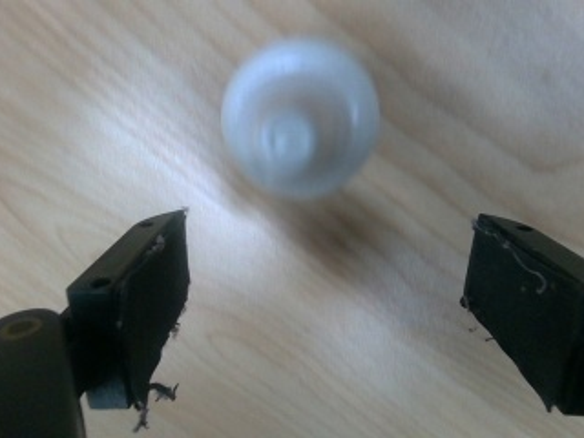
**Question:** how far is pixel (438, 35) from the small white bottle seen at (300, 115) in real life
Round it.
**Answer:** 5 centimeters.

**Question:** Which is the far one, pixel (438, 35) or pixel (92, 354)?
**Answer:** Pixel (438, 35).

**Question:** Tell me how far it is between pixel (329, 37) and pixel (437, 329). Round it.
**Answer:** 11 centimeters.

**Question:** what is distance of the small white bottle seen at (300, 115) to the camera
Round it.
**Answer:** 12 centimeters.

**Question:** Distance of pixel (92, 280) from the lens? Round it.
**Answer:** 7 centimeters.

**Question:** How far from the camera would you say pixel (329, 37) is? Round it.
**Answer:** 12 centimeters.

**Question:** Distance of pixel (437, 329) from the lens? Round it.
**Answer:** 14 centimeters.

